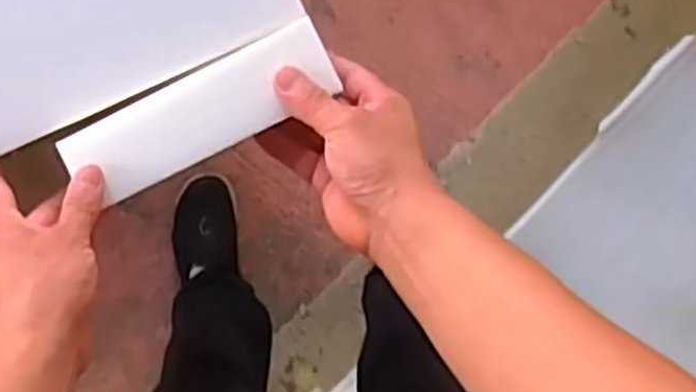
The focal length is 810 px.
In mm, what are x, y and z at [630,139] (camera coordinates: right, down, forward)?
(423, -94, 1344)

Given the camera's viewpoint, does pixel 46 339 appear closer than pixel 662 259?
Yes

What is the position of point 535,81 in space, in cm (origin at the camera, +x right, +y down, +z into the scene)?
(28.1, -18.3, 131.3)

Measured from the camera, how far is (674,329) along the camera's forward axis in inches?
53.32

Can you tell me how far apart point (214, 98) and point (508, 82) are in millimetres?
873

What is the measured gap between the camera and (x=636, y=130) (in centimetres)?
134.1

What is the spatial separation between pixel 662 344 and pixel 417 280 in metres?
1.011

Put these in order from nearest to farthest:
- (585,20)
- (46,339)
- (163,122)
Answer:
1. (46,339)
2. (163,122)
3. (585,20)

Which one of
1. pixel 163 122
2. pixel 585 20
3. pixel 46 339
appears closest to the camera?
pixel 46 339

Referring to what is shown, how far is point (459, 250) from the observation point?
452 mm

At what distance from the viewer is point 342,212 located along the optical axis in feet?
1.657

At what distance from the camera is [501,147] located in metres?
1.319

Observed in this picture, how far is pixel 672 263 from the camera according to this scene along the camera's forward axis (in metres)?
1.351

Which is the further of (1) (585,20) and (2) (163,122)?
(1) (585,20)

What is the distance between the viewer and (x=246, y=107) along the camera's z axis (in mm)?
511

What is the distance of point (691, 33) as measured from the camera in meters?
1.342

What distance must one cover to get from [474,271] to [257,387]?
2.439 feet

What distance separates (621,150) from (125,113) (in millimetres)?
999

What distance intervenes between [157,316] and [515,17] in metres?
0.736

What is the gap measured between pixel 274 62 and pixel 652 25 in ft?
3.242

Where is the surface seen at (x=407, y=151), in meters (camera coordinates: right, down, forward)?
(0.031, -0.027, 0.477)

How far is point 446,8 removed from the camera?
4.208 feet
